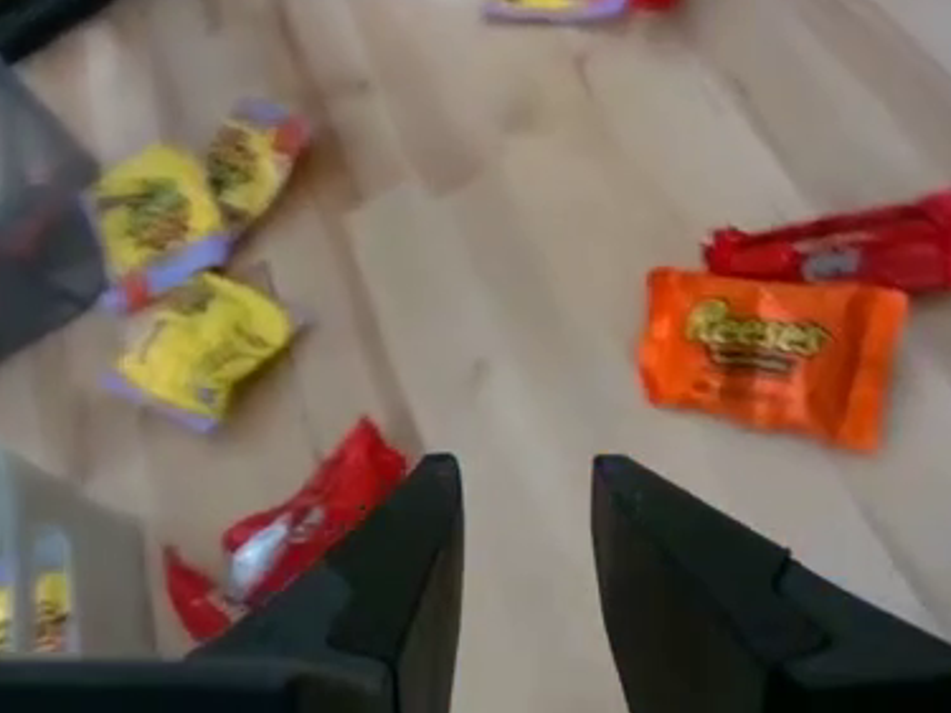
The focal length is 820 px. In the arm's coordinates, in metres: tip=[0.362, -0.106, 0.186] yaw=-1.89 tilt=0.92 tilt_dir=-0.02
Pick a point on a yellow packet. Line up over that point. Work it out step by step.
Yellow packet: at (219, 333)
Spot straight below the gripper: (698, 678)
Error right in the picture ≈ -0.191 m
Error up in the picture ≈ 0.155 m
Picture right, in the arm's axes = (cos(yaw), sin(yaw)) = (cos(-1.89), sin(-1.89)) = (-0.314, -0.949)
Picture up, in the arm's axes = (-sin(yaw), cos(yaw)) = (0.949, -0.314)
Move = error right · picture right + error up · picture up = -0.191 · (-0.314, -0.949) + 0.155 · (0.949, -0.314) = (0.207, 0.133) m
Goal = tip + move = (0.362, -0.106) + (0.207, 0.133) = (0.569, 0.027) m
Length of the move = √(0.207² + 0.133²) = 0.246 m
Lined up already (within 0.02 m)? 0.246 ≥ 0.02, so no
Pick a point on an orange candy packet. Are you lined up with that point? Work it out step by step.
Orange candy packet: at (764, 351)
Spot straight below the gripper: (698, 678)
Error right in the picture ≈ 0.038 m
Error up in the picture ≈ 0.098 m
Picture right, in the arm's axes = (cos(yaw), sin(yaw)) = (cos(-1.89), sin(-1.89)) = (-0.314, -0.949)
Picture up, in the arm's axes = (-sin(yaw), cos(yaw)) = (0.949, -0.314)
Move = error right · picture right + error up · picture up = 0.038 · (-0.314, -0.949) + 0.098 · (0.949, -0.314) = (0.081, -0.067) m
Goal = tip + move = (0.362, -0.106) + (0.081, -0.067) = (0.443, -0.173) m
Length of the move = √(0.081² + (-0.067)²) = 0.105 m
Lined up (within 0.02 m)? 0.105 ≥ 0.02, so no
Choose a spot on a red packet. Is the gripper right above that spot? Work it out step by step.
Red packet: at (888, 247)
Spot straight below the gripper: (698, 678)
Error right in the picture ≈ 0.085 m
Error up in the picture ≈ 0.130 m
Picture right, in the arm's axes = (cos(yaw), sin(yaw)) = (cos(-1.89), sin(-1.89)) = (-0.314, -0.949)
Picture up, in the arm's axes = (-sin(yaw), cos(yaw)) = (0.949, -0.314)
Move = error right · picture right + error up · picture up = 0.085 · (-0.314, -0.949) + 0.130 · (0.949, -0.314) = (0.097, -0.121) m
Goal = tip + move = (0.362, -0.106) + (0.097, -0.121) = (0.459, -0.227) m
Length of the move = √(0.097² + (-0.121)²) = 0.155 m
Lined up (within 0.02 m)? 0.155 ≥ 0.02, so no
